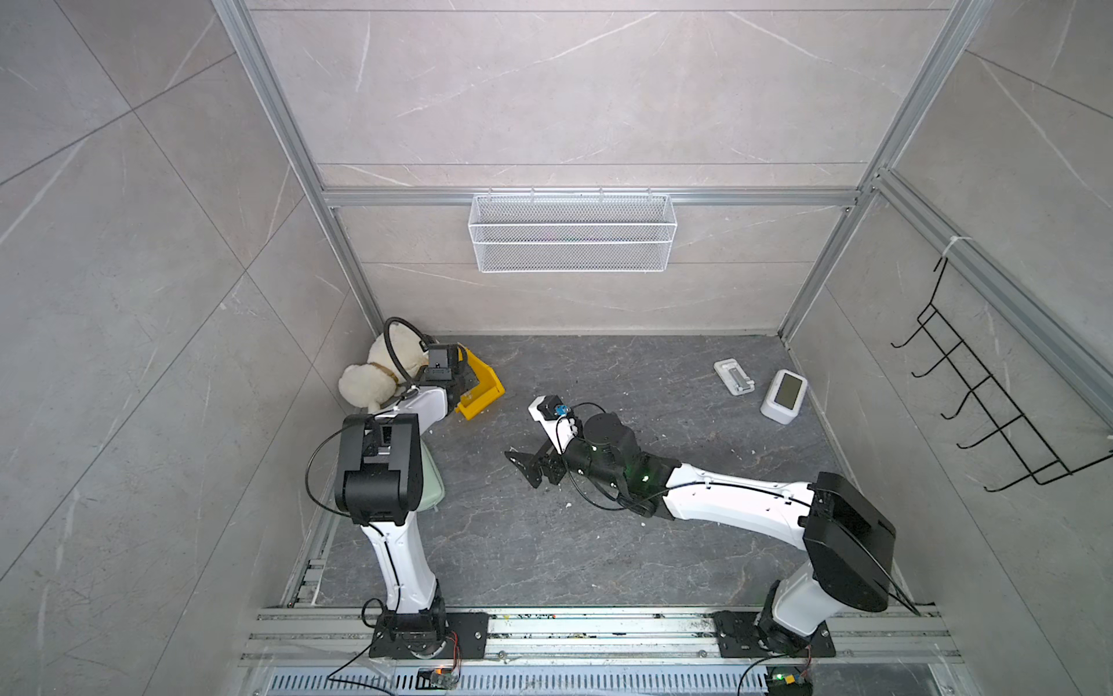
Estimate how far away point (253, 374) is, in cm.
75.1
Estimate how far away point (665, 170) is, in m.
0.916
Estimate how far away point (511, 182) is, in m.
0.929
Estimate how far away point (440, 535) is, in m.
0.870
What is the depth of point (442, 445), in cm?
100.5
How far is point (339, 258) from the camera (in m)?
1.033
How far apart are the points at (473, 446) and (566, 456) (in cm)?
39.3
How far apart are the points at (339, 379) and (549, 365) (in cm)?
52.6
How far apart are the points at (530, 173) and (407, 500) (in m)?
0.711
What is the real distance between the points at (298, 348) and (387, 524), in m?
0.533
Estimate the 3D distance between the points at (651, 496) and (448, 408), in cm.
39.1
